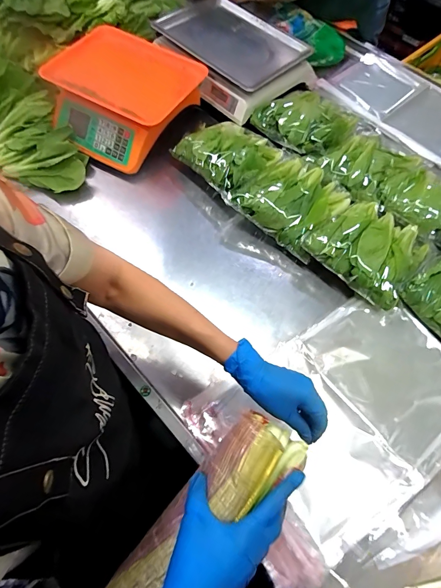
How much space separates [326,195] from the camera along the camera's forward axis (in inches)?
27.45

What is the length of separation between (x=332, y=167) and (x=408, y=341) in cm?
40.2

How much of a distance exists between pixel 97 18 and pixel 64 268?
0.842 m

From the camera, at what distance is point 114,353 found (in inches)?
22.07

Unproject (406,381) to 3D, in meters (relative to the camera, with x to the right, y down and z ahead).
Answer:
(0.308, 0.145, 0.568)

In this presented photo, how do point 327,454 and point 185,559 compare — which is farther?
point 327,454

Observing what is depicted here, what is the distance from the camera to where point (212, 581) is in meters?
0.304

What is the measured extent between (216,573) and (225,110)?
2.866 feet

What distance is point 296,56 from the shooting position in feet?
2.782

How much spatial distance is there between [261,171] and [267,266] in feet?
0.679

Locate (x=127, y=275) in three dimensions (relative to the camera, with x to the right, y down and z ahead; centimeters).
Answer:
(-11.7, -2.4, 43.3)

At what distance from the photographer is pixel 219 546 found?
0.317 meters

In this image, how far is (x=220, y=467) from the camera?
0.365 m

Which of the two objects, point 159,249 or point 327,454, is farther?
point 159,249

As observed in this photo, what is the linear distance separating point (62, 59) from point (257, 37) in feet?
1.610

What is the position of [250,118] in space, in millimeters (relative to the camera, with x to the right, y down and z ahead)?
(73, -423, 827)

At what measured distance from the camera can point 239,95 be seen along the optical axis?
0.798 metres

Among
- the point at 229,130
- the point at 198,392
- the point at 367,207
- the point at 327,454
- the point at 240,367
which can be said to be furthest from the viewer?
the point at 229,130

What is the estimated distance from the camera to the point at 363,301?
2.069 feet

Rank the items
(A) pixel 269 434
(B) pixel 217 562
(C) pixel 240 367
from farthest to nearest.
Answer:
(C) pixel 240 367, (A) pixel 269 434, (B) pixel 217 562

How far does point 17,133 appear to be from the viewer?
0.757 m

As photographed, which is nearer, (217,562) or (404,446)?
(217,562)

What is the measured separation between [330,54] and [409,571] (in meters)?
1.239
